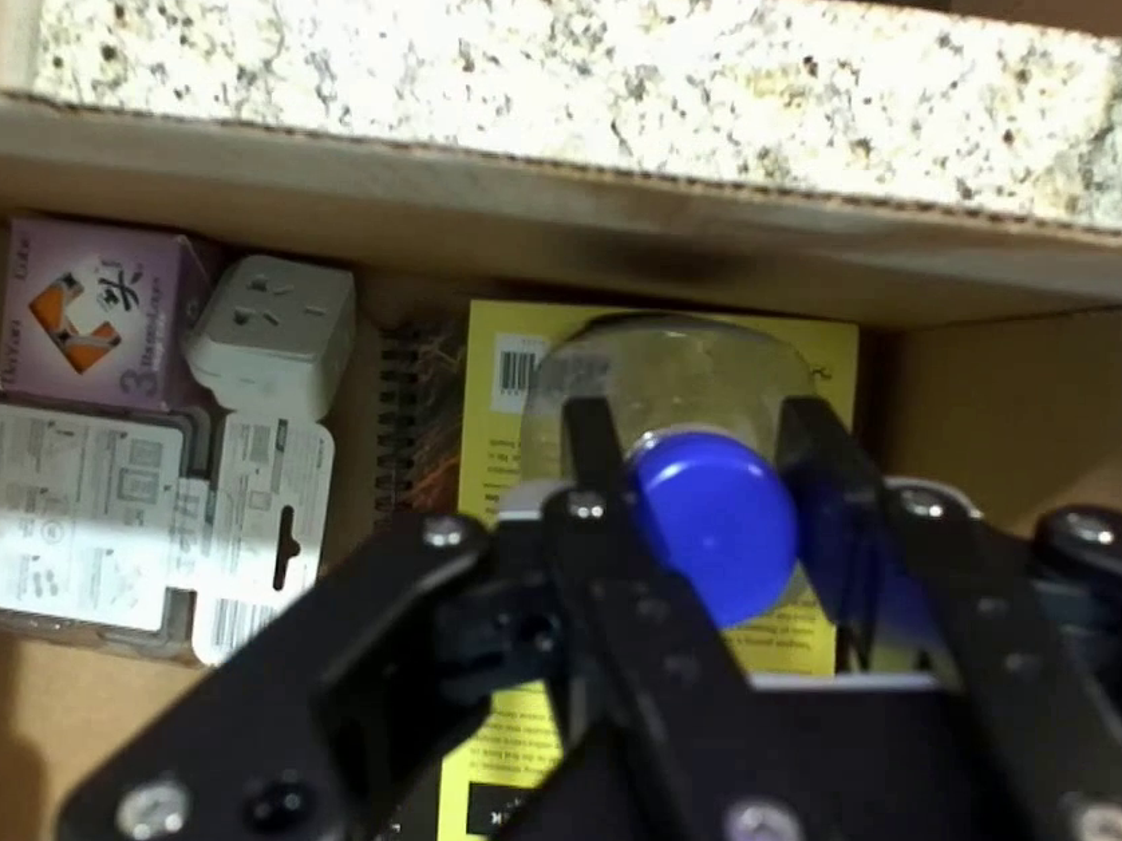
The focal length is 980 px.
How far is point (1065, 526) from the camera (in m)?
0.121
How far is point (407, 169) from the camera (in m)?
0.153
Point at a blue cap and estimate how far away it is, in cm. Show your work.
Position in the image: (714, 496)
Opposite edges: (661, 439), (780, 598)
Size in the image = sqrt((780 - 661)^2 + (598 - 439)^2) = 199 px
True size ≈ 3.1 cm
Depth = focal length * true size / size in the image = 980 * 3.1 / 199 = 15.3 cm
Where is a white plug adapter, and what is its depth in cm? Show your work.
Position in the image: (268, 344)
Opposite edges: (255, 408), (284, 259)
Size in the image = sqrt((284 - 255)^2 + (408 - 259)^2) = 152 px
True size ≈ 5.8 cm
Depth = focal length * true size / size in the image = 980 * 5.8 / 152 = 37.4 cm
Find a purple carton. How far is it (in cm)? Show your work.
Position in the image: (107, 295)
Opposite edges: (5, 303), (191, 325)
Size in the image = sqrt((191 - 5)^2 + (325 - 303)^2) = 187 px
True size ≈ 6.4 cm
Depth = focal length * true size / size in the image = 980 * 6.4 / 187 = 33.5 cm
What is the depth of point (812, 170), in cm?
38.6
